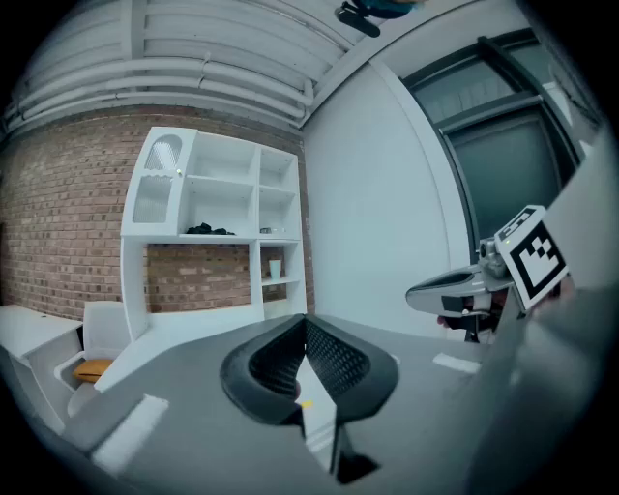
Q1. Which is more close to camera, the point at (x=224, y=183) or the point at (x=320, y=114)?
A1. point at (x=224, y=183)

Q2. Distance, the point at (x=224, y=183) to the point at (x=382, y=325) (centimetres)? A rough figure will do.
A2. 132

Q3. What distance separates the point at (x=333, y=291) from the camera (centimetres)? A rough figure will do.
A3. 119

